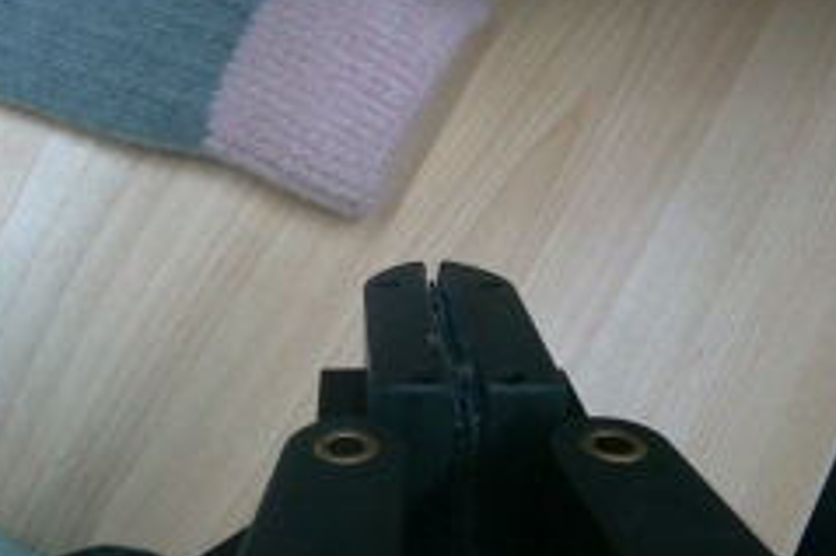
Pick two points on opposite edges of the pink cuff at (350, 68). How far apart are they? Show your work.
Physical size ≈ 5.5 cm
Edge pixels: (253, 16), (425, 109)
Apparent size = √((425 − 253)² + (109 − 16)²) = 196 px
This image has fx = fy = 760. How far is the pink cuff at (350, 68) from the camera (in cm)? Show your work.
Depth = focal length × physical size ÷ apparent size = 760 × 5.5 ÷ 196 = 21.3 cm
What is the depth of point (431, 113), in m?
0.23
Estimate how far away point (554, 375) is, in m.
0.09
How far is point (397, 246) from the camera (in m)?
0.22
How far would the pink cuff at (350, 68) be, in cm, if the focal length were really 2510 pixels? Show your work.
Depth = focal length × physical size ÷ apparent size = 2510 × 5.5 ÷ 196 = 70.4 cm
